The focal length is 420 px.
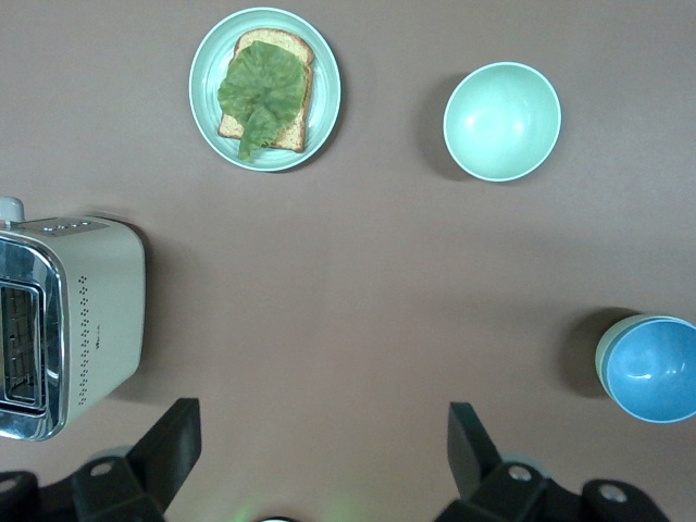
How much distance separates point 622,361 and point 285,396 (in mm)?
490

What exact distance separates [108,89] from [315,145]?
0.305 meters

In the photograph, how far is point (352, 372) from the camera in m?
0.635

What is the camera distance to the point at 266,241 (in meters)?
0.606

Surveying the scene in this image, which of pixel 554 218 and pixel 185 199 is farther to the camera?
pixel 185 199

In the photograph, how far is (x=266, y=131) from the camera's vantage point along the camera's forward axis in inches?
20.98

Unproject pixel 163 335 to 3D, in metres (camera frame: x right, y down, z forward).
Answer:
(-0.291, 0.108, 0.651)

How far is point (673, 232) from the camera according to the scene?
1.816 feet

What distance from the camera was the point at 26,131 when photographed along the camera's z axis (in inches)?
23.70

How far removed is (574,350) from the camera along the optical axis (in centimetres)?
59.8

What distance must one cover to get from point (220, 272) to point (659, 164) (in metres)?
0.613

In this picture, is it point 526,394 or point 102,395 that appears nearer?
point 102,395

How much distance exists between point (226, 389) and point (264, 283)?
0.616ft

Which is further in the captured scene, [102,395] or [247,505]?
[247,505]

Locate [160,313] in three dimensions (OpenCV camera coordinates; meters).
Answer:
(-0.293, 0.074, 0.644)

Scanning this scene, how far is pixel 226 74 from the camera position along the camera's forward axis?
55.2cm

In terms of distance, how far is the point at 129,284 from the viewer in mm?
577

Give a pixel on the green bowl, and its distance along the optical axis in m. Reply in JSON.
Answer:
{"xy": [601, 351], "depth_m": 0.556}
